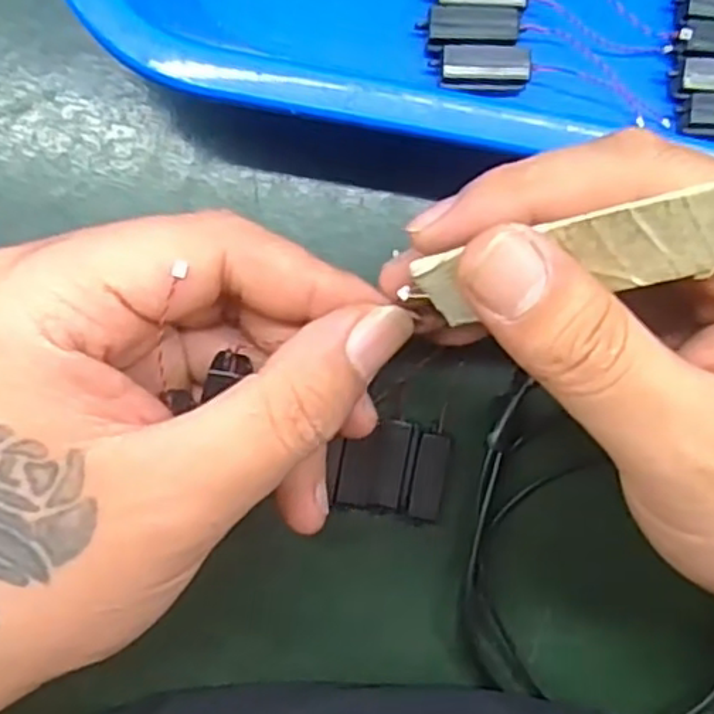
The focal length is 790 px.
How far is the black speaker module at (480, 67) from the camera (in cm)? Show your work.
Opposite edges: (441, 62), (531, 65)
Physical size ≈ 2.7 cm
Size in the image = √((531 - 441)² + (65 - 62)²) = 90 px
Distance from the camera = focal length · physical size / size in the image = 790 · 2.7 / 90 = 23.7 cm
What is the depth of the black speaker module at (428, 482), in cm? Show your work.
Opposite edges: (436, 434), (421, 520)
Physical size ≈ 2.8 cm
Size in the image = √((436 - 421)² + (520 - 434)²) = 87 px
Distance from the camera = focal length · physical size / size in the image = 790 · 2.8 / 87 = 25.4 cm
